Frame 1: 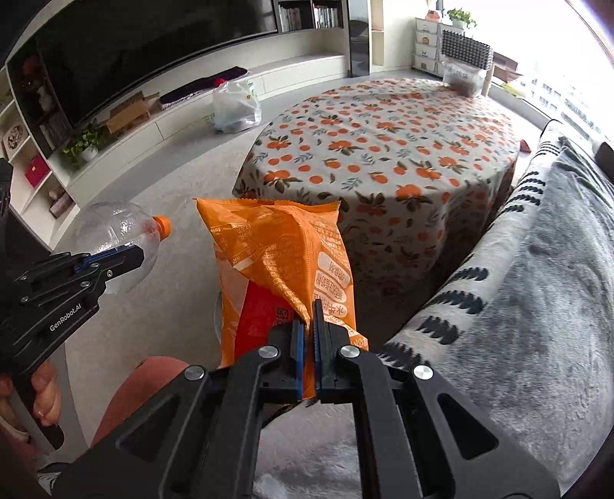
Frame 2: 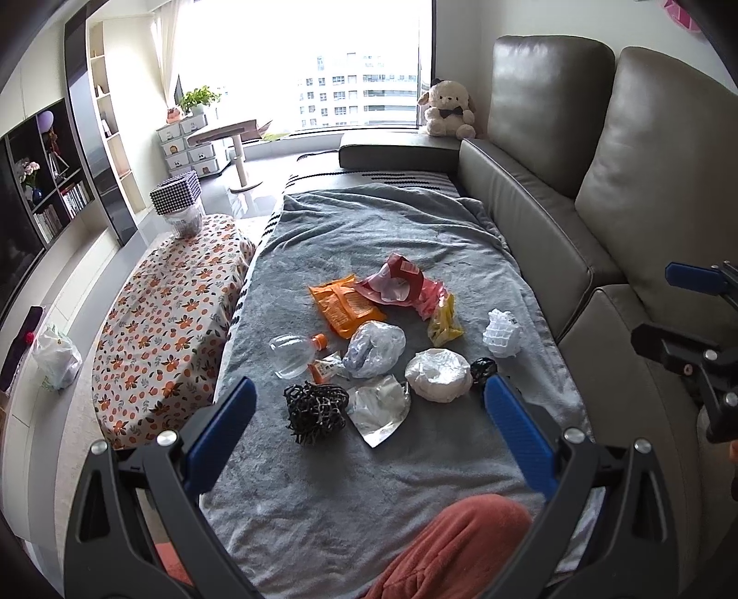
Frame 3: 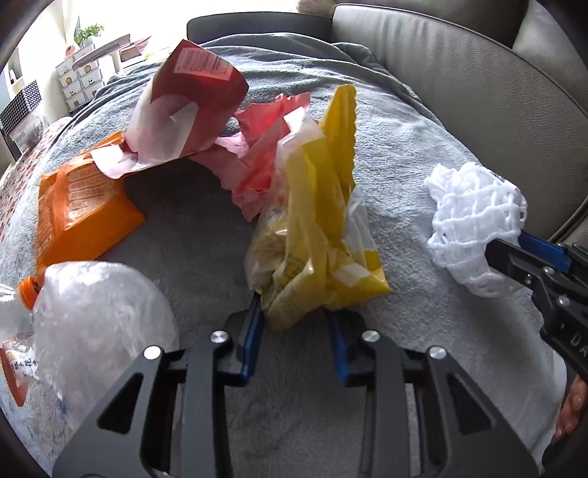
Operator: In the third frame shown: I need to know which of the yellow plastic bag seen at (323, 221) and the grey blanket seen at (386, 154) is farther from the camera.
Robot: It's the grey blanket.
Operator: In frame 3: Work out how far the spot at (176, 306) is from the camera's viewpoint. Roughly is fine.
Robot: 118 millimetres, roughly.
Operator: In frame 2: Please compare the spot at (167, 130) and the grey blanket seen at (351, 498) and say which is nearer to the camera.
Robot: The nearer one is the grey blanket seen at (351, 498).
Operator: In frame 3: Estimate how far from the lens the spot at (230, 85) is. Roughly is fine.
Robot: Around 121 millimetres.
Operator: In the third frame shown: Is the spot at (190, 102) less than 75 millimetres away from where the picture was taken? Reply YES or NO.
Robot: NO
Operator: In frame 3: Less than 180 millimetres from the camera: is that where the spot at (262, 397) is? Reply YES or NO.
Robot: YES
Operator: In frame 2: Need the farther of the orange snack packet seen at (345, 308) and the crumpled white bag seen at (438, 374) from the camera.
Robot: The orange snack packet is further away.
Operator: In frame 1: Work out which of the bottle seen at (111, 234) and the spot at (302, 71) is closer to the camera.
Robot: The bottle seen at (111, 234) is nearer.
